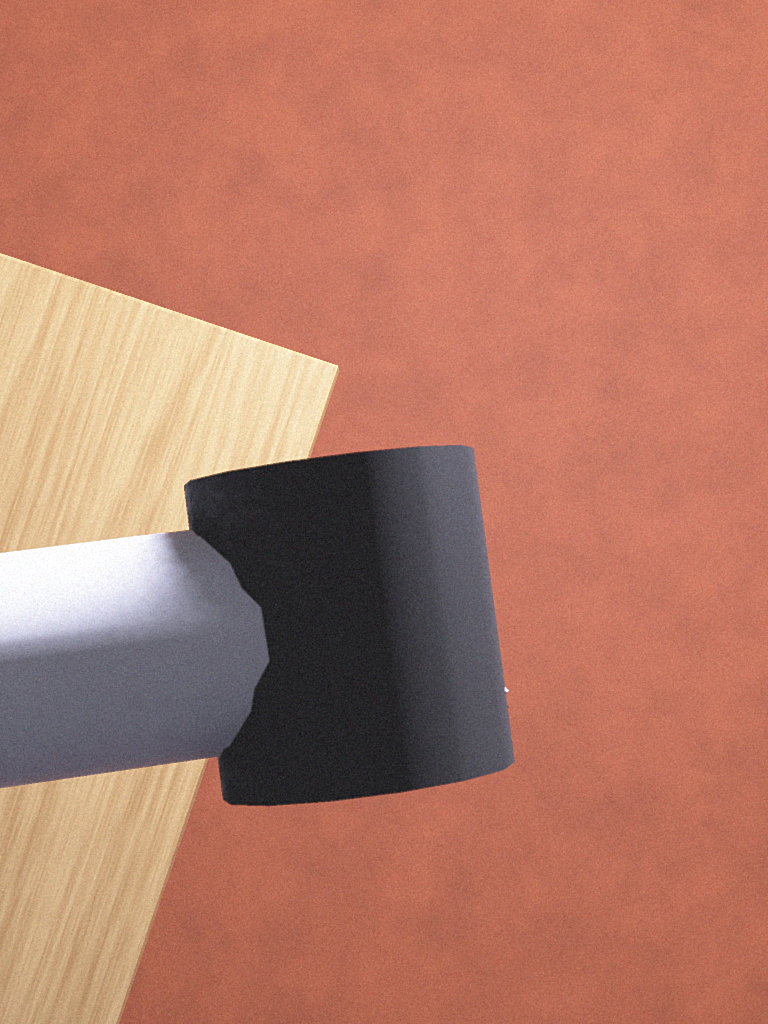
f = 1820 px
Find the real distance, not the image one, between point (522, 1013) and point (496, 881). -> roughly 14.1 cm
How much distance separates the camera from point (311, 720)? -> roughly 41.3 cm
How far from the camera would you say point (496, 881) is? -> roughly 193.1 cm
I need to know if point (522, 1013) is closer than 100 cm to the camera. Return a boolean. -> false
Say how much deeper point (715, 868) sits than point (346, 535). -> roughly 151.7 cm
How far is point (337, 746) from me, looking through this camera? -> roughly 41.2 cm
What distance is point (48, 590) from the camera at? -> roughly 41.7 cm
